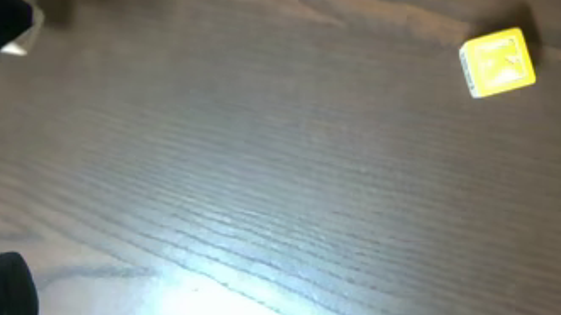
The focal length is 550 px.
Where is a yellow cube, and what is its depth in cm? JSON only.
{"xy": [497, 61], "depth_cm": 28.7}
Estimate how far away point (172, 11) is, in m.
0.356
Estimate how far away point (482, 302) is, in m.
0.310
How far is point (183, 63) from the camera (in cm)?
35.2
